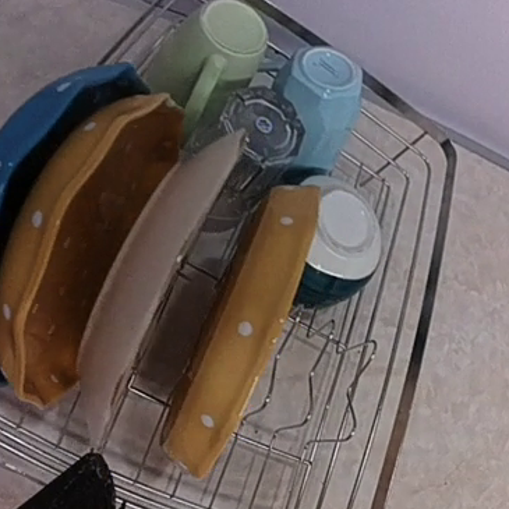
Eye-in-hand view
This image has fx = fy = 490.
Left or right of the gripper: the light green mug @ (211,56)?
left

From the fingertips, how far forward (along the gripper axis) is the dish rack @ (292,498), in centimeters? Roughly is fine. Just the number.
18

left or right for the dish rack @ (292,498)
left

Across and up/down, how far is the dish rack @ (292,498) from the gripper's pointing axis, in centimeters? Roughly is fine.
left 2, down 28

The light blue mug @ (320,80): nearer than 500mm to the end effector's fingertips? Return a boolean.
True

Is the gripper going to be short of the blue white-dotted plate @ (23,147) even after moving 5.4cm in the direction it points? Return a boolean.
True

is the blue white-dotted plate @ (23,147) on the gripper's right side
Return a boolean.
False

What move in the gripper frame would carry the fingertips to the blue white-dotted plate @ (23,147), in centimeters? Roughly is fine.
left 12, up 4, forward 11

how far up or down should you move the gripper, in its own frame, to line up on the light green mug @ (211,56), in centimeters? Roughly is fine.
up 6

